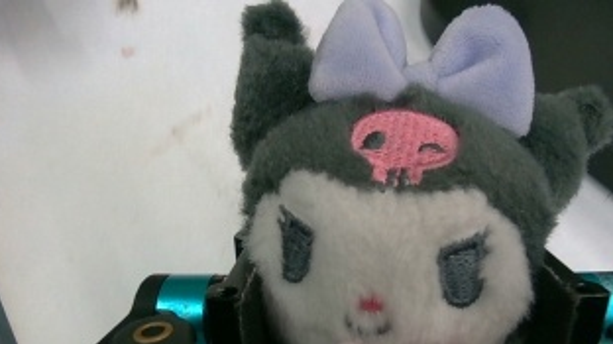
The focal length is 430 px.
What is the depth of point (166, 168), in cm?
27.7
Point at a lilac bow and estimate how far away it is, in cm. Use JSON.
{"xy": [476, 71], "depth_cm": 6.8}
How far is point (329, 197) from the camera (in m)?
0.061
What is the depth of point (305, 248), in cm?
6.5
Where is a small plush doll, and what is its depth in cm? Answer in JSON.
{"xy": [413, 162], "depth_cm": 6.1}
